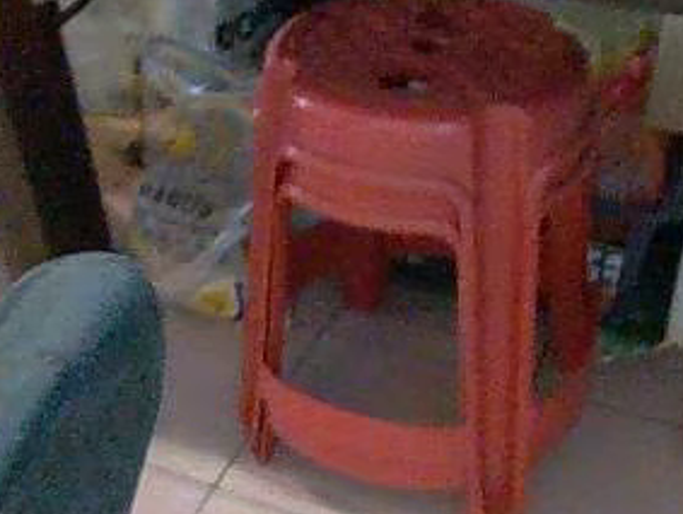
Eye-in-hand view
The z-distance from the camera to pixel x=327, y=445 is 971 mm.
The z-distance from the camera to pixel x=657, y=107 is 1064 mm.
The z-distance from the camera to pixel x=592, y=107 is 863 mm.
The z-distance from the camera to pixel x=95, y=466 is 82 mm.
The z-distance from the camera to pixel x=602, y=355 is 1187 mm.
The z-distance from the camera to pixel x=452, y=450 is 931 mm.
